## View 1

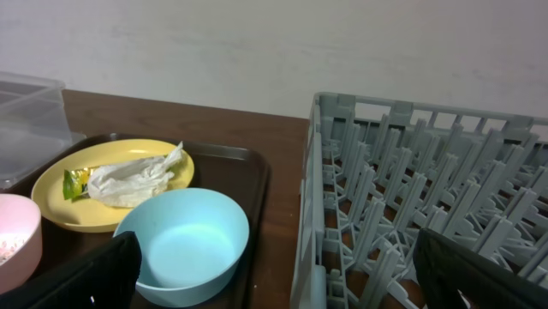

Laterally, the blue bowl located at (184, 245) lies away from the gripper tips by 9.1 cm left.
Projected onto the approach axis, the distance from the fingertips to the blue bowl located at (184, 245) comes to 15.0 cm.
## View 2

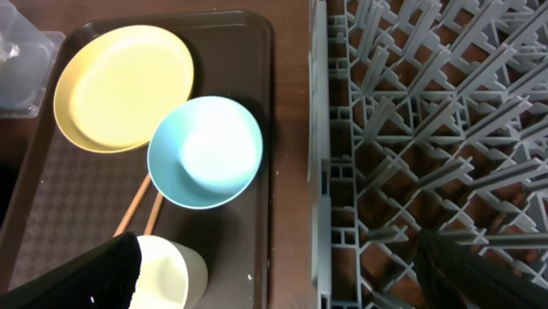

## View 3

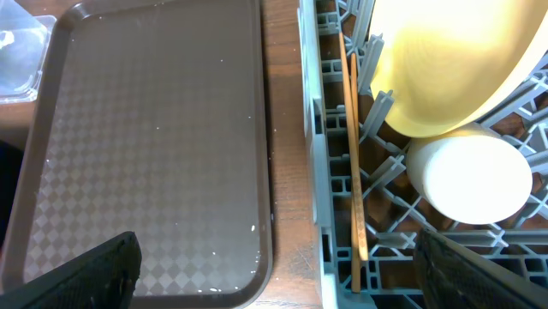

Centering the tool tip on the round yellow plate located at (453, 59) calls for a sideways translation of 13.5 cm right.
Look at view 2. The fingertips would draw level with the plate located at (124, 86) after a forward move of 29.9 cm.
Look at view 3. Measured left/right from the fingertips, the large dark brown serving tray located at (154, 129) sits 14.4 cm left.
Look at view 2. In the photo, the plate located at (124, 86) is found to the left of the gripper.
